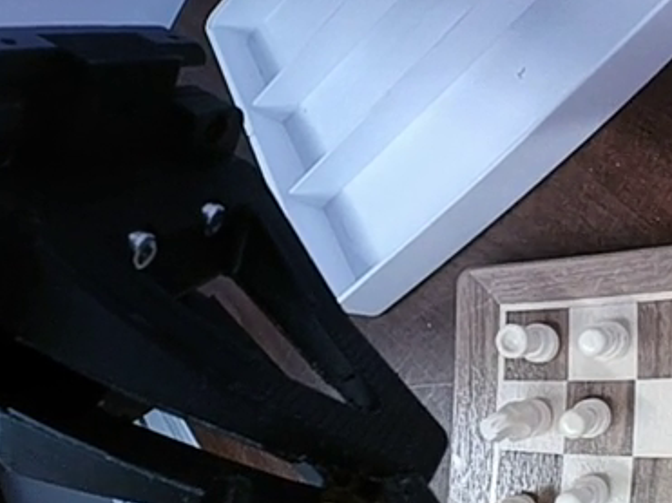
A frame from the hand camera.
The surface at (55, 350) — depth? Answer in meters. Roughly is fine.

0.09 m

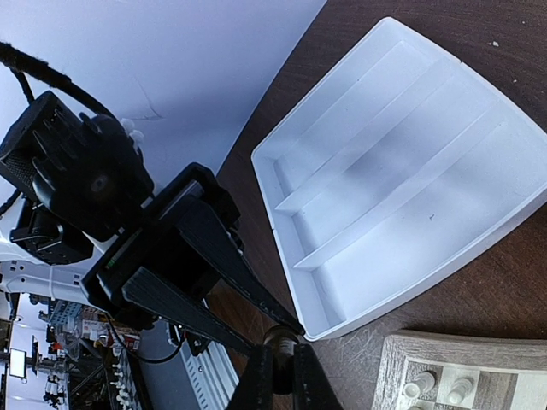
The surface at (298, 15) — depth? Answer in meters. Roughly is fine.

0.52 m

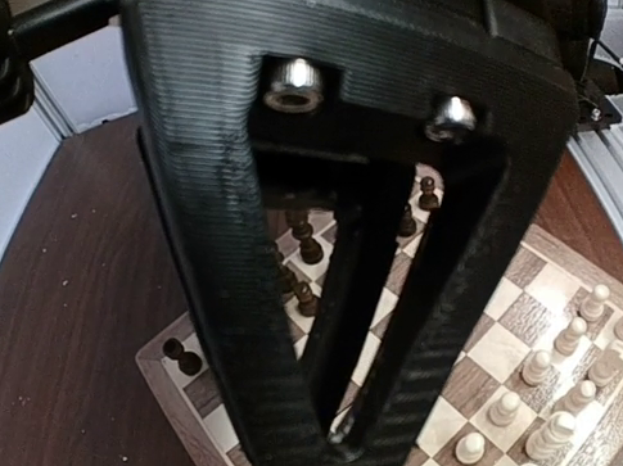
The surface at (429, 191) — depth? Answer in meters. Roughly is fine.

0.32 m

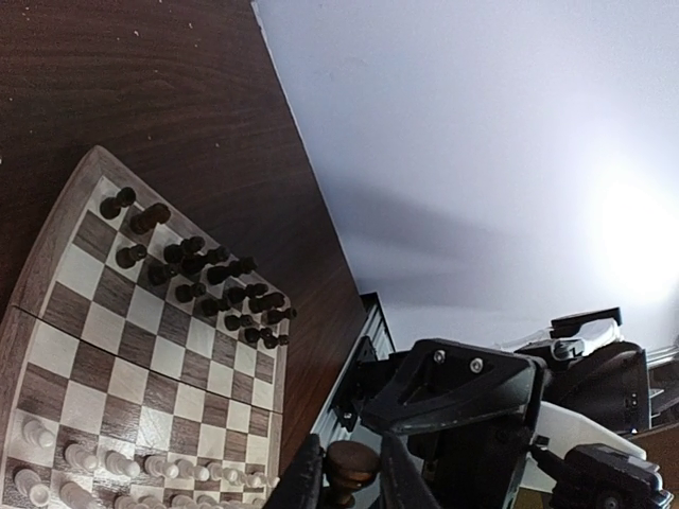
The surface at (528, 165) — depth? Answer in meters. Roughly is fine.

0.59 m

